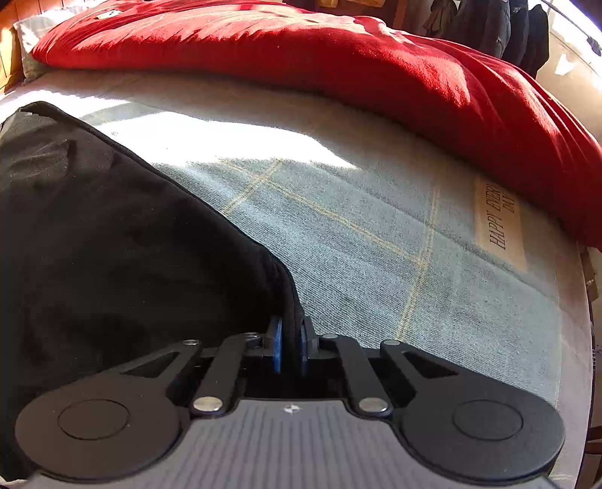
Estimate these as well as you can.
Depth to point [294, 170], please. [inches] Tell me briefly.
The depth is 10 inches.
Can you tell if point [378, 179] is closer to the camera than point [349, 319]?
No
Is point [239, 217] farther from the camera than point [310, 162], or is it the other way around? Tell me briefly.
The more distant is point [310, 162].
How far is point [259, 152] from where the picture was taken (inches)? Tell me briefly.
Point [259, 152] sits about 10 inches away.
Checking: how far is point [442, 367] from my camera right now (inches)? Tell me briefly.
It's roughly 3 inches from the lens.
Tell me how far it is between point [294, 170] and point [378, 179]. [inches] Tell me briefly.
The distance is about 3 inches.
